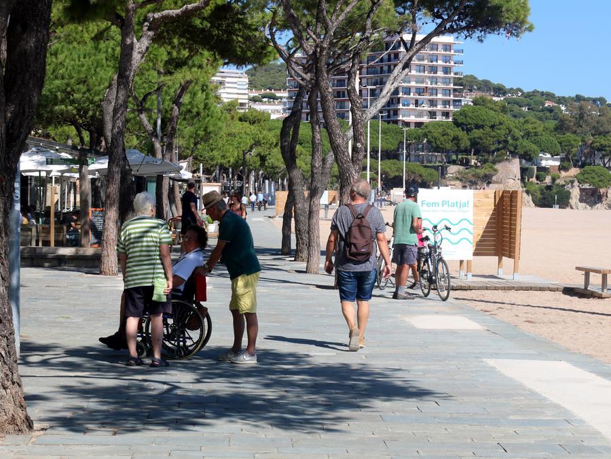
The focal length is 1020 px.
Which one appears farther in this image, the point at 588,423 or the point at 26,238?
the point at 26,238

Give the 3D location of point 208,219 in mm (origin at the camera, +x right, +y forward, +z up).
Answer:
(-3107, 32638, 327)

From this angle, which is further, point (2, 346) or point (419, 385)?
point (419, 385)

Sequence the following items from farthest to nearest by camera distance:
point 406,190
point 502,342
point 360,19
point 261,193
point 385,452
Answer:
point 261,193 > point 360,19 > point 406,190 > point 502,342 > point 385,452

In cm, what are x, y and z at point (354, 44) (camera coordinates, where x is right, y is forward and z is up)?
(116, 2418, 440)

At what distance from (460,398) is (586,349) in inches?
143

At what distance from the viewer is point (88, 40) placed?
82.1 ft

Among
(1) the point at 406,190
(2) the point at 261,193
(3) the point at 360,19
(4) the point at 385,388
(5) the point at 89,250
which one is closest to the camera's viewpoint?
(4) the point at 385,388

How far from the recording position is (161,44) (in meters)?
21.1

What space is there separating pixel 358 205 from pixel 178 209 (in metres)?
34.2

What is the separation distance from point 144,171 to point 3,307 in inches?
748

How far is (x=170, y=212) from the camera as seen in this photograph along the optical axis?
128 ft

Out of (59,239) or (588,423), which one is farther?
(59,239)

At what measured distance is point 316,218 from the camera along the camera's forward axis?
17609 millimetres

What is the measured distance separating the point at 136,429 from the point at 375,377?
8.20 feet

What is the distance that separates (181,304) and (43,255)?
37.6 feet

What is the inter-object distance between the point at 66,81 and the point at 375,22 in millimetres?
11201

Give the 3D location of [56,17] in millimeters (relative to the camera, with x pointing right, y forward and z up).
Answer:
(-4661, 19050, 3968)

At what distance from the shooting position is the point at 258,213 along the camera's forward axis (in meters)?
64.1

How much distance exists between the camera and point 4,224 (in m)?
5.55

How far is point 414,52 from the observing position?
19.5 meters

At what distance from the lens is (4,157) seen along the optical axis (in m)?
5.55

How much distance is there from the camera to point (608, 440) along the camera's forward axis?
19.3 feet
